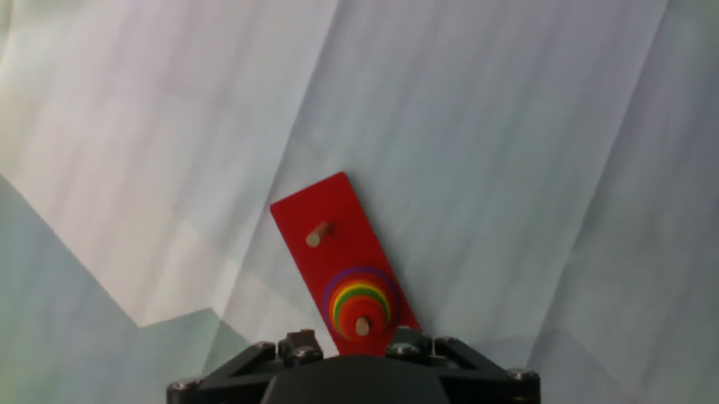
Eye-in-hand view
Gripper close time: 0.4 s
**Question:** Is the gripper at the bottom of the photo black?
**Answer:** Yes, the gripper is black.

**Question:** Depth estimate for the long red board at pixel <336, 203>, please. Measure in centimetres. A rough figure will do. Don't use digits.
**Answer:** thirty-five centimetres

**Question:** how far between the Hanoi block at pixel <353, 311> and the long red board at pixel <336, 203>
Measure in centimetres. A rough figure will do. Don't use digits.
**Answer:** eight centimetres

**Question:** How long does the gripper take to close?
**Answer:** 0.4 s

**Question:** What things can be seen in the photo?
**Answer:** A red board with wooden pegs, colored rings, a black gripper, a pale surface

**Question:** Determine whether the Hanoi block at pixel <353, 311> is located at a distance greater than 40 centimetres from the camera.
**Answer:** no

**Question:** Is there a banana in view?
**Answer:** No, there is no banana in view.

